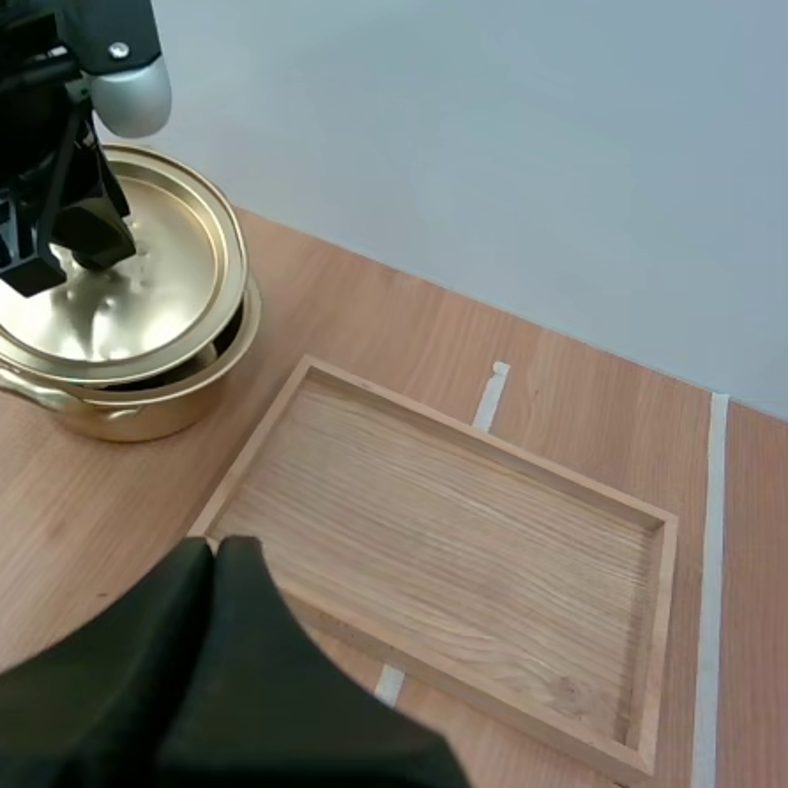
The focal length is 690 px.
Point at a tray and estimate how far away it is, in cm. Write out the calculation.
Location: (449, 515)
Endpoints: (244, 447), (663, 657)
Size in the image = √((663 - 244)² + (657 - 447)²) = 469 px
True size ≈ 25.7 cm
Depth = focal length · true size / size in the image = 690 · 25.7 / 469 = 37.8 cm
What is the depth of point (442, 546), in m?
0.406
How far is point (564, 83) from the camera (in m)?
0.418
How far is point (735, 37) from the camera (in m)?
0.364
